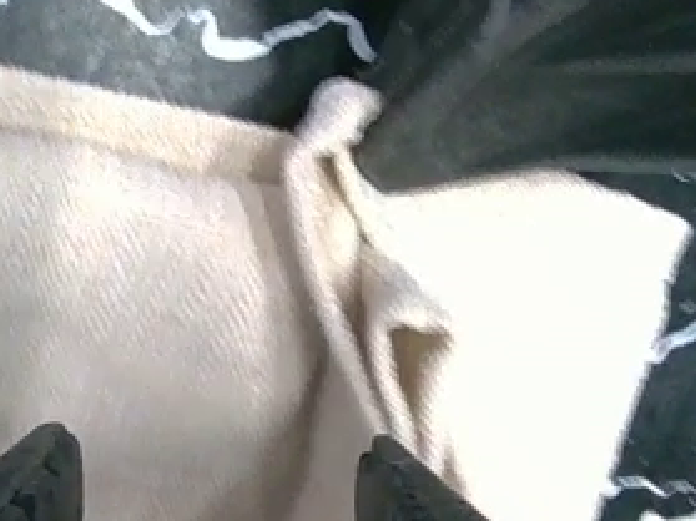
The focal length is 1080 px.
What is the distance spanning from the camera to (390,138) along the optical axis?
153 millimetres

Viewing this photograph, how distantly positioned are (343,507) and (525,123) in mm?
65

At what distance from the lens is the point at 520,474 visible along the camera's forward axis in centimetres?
19.5

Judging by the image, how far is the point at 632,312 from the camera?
7.94 inches

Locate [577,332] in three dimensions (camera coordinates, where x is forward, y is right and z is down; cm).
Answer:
(19.5, 4.0, 1.3)

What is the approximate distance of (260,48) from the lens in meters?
0.160

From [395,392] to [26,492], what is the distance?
0.230 feet

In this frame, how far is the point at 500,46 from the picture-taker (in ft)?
0.430

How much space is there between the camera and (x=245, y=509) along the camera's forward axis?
0.555 feet

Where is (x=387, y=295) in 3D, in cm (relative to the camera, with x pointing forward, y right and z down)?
(16.6, 0.6, 0.5)

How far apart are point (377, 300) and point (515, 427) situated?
0.043 metres

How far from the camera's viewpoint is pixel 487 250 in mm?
181

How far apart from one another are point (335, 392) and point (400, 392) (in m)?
0.010

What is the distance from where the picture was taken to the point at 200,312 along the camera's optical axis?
0.157 meters

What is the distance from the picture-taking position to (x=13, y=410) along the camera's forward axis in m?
0.147

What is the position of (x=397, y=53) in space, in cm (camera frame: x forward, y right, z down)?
(15.0, 0.6, -2.8)

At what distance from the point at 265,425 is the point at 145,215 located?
3.9 cm
